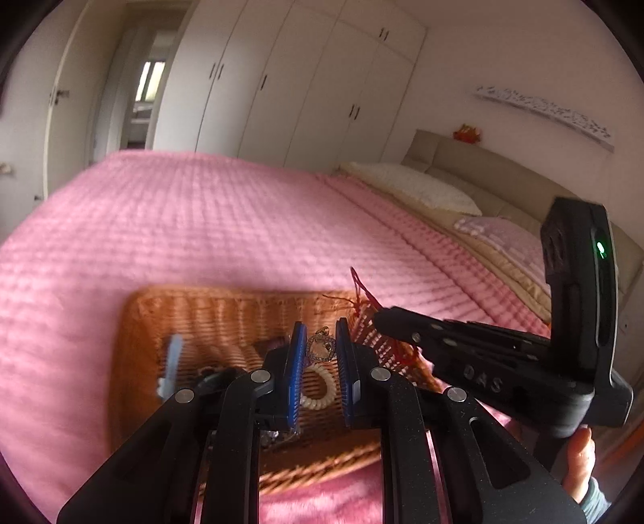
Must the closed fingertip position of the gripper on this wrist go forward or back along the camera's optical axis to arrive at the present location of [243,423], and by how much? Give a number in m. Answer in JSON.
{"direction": "back", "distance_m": 0.072}

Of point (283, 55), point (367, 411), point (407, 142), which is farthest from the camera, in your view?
point (407, 142)

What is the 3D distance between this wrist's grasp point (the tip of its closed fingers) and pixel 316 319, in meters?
0.17

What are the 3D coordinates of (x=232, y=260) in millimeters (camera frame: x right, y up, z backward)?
(-148, 10, -391)

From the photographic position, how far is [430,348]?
0.375 feet

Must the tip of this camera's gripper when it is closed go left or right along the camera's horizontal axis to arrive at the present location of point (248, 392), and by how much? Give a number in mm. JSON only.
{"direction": "left", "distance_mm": 24}

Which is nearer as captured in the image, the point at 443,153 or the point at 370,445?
the point at 370,445

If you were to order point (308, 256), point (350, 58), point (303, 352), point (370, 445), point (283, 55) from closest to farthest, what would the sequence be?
point (303, 352), point (370, 445), point (308, 256), point (283, 55), point (350, 58)

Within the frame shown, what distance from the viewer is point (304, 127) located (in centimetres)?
185.6

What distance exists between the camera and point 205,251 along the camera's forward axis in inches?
15.12

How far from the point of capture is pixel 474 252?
79.7cm

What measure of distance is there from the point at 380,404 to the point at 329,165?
7.580 ft

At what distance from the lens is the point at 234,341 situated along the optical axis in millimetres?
250

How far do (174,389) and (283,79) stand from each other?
2.09 m

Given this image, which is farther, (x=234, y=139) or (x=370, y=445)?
(x=234, y=139)

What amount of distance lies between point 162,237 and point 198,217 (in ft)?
0.40

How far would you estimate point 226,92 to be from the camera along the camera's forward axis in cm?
141.1

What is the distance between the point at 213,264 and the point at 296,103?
1.88 metres

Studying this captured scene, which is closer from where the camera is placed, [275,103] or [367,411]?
[367,411]

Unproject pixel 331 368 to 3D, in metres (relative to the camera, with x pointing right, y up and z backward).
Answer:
(0.010, -0.107, -0.246)

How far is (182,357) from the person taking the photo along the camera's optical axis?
0.21 meters

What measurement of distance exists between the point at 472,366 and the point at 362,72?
2431 millimetres

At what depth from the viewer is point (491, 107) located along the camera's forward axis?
122.9 centimetres

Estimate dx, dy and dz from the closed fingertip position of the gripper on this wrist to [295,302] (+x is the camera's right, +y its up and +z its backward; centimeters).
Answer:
(-2.9, -0.6, -14.7)

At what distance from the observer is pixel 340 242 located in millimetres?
610

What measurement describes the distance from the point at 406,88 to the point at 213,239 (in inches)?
100.41

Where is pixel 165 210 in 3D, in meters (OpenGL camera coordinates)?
(-0.343, 0.123, -0.456)
